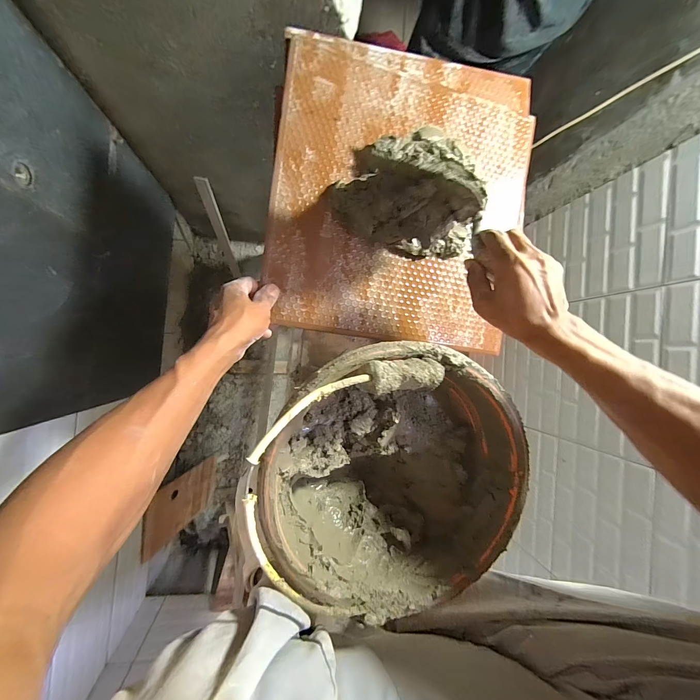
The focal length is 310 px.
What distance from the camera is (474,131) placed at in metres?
0.488

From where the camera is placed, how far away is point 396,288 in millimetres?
477

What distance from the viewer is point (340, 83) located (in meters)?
0.442

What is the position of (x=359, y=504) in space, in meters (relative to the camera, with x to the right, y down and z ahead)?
(0.011, 0.195, 0.391)

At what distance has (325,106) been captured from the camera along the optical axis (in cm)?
44.0

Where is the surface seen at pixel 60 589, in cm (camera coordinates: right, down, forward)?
(-17.3, 14.3, 18.4)

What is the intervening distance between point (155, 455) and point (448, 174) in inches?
20.30

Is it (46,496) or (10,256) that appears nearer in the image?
(46,496)

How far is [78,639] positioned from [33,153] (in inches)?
42.97

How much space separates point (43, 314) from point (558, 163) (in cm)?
143.6

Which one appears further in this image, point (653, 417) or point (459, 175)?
point (459, 175)

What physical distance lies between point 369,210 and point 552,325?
0.255m

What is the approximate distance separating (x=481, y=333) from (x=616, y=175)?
731 millimetres

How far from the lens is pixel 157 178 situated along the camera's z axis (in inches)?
39.22

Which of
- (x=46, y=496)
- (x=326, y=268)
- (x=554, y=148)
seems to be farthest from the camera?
(x=554, y=148)

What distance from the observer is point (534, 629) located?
0.304m

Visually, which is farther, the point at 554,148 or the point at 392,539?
the point at 554,148

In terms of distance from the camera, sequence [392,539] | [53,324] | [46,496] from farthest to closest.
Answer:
[53,324], [392,539], [46,496]

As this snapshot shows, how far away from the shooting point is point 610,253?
2.679 ft

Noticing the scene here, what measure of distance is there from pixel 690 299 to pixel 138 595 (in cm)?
184.5

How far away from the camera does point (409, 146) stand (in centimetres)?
45.8

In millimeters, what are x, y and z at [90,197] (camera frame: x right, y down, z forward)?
(-556, -326, 661)

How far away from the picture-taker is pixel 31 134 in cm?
51.8
